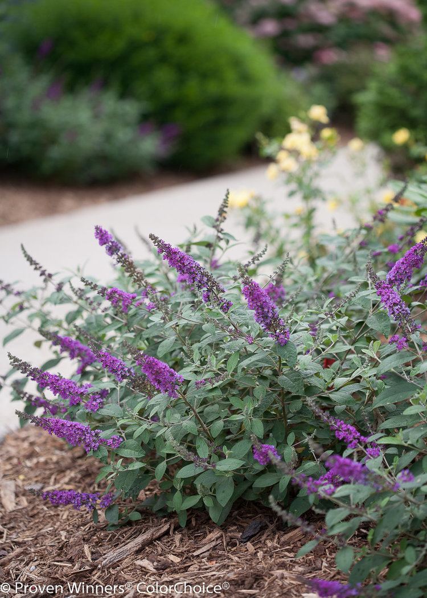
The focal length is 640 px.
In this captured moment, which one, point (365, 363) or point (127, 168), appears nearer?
point (365, 363)

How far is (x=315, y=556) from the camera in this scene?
1.99 metres

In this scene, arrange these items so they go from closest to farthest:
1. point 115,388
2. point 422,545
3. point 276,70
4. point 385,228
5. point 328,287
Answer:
point 422,545 → point 115,388 → point 328,287 → point 385,228 → point 276,70

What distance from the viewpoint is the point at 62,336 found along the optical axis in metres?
2.73

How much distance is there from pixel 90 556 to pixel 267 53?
1338 centimetres

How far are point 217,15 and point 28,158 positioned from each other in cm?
514

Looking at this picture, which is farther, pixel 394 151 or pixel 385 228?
pixel 394 151

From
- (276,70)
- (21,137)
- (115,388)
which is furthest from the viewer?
(276,70)

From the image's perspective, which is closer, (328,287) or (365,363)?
(365,363)

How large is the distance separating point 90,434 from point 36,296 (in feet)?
3.20

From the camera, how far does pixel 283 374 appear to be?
1974 millimetres

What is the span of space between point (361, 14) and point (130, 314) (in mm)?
15984

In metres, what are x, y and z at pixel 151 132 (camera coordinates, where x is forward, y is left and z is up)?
(9.34, 0.91, 2.43)

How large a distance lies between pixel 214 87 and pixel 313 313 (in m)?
7.51

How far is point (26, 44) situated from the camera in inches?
380

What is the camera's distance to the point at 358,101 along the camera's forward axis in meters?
8.39

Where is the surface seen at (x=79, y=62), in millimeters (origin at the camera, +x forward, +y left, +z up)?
(9523, 1996, 3527)

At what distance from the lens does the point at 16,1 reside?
9.28 meters

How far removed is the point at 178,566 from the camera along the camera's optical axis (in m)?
2.07

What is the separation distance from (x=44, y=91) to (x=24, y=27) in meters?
1.79

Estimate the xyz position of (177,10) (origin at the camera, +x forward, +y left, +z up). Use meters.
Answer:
(10.09, 0.56, 4.57)

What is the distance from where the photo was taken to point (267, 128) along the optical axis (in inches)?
451

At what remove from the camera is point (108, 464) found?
2262 mm
